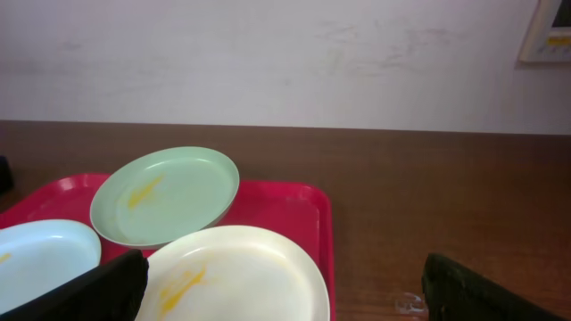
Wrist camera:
From the current fingertip position, the white plate at (233, 273) is reached by moving 0.05 meters to the left, 0.16 meters down and 0.15 meters forward.
The gripper's remaining advance to be level with the red tray at (286, 208) is 0.26 meters.
